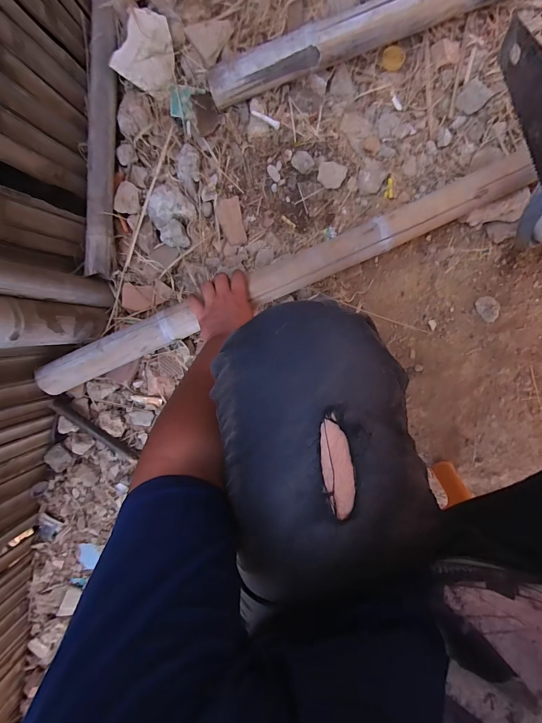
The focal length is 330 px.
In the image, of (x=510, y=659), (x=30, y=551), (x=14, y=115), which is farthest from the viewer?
(x=30, y=551)

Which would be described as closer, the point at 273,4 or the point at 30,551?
the point at 273,4

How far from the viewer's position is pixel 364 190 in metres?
0.647

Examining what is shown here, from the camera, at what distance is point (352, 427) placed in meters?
0.226

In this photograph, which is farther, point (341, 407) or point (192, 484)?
point (192, 484)

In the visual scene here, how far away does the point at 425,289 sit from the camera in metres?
0.672

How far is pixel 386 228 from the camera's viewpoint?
1.795 ft

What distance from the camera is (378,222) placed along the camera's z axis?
0.549m

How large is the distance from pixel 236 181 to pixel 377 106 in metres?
0.303

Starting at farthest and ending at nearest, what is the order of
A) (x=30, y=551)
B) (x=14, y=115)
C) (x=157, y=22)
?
1. (x=30, y=551)
2. (x=157, y=22)
3. (x=14, y=115)

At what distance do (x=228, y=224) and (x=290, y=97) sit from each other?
0.262m

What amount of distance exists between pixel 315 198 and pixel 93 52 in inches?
19.95

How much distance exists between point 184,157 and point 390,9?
0.417m

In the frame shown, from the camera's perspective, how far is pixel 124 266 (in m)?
0.682

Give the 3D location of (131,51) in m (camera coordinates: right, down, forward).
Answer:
(-0.251, -0.557, 0.600)

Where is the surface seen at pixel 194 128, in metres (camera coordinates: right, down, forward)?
(-0.151, -0.459, 0.657)

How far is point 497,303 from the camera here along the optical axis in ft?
2.119

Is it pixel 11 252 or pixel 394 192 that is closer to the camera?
pixel 11 252

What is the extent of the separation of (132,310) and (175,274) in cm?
12.4

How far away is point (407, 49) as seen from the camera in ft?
2.027

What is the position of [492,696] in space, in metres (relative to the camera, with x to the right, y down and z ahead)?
(0.120, 0.181, 0.180)

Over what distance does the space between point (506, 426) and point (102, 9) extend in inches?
44.07

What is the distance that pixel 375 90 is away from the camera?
0.634 m
